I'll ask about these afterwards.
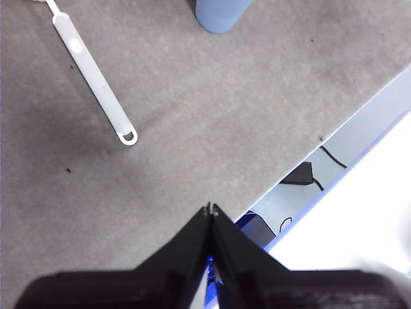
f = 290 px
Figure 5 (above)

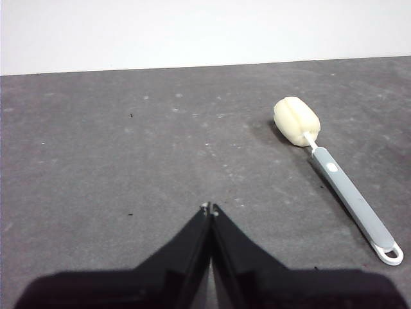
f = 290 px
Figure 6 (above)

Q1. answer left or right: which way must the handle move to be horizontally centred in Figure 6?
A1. Left

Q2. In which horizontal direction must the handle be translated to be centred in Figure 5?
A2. Right

